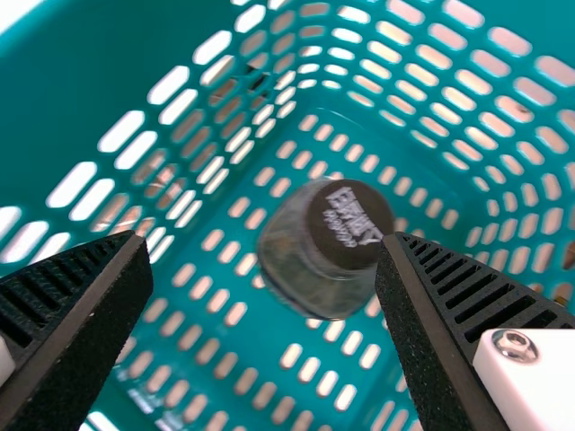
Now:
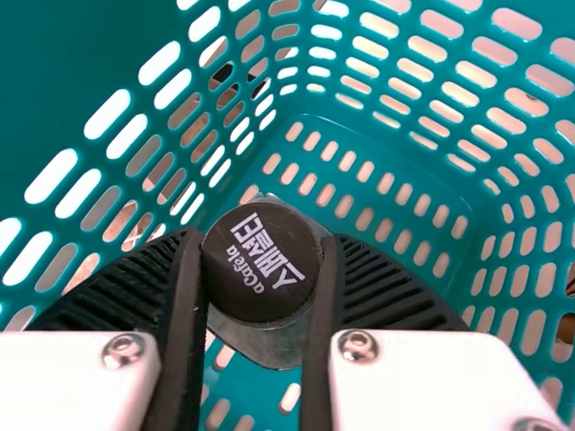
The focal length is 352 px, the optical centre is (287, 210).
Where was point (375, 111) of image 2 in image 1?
[383, 110]
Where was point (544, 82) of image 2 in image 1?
[530, 92]
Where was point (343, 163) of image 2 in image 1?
[351, 155]
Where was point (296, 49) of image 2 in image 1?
[318, 48]
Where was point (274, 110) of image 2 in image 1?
[294, 102]
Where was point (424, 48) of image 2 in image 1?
[431, 56]
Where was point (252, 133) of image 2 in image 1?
[273, 120]
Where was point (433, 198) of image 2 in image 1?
[429, 192]
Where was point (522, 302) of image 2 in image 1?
hidden
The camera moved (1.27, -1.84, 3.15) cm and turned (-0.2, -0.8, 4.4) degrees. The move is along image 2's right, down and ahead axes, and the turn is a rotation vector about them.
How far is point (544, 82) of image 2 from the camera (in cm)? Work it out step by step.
In image 1: (530, 92)
Lens distortion: small
With the camera's turn undone = (530, 92) rotated by (0.2, 0.8, -4.4) degrees = (528, 71)
Disparity in x = 528 - 544 = -16 px
Pixels from centre = 528 - 287 = 241 px
Depth = (focal length * move right - pixels from centre * move ahead) / disparity = (352 * 1.27 - 241 * 3.15) / (-16) = (447.04 - 759.15) / (-16) = -312.11 / (-16) = 19.5 cm
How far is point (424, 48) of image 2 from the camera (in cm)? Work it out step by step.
In image 1: (431, 56)
Lens distortion: small
With the camera's turn undone = (431, 56) rotated by (0.2, 0.8, -4.4) degrees = (425, 43)
Disparity in y = 43 - 48 = -5 px, too small to triangulate
Depth by eye ≈ 22.0 cm
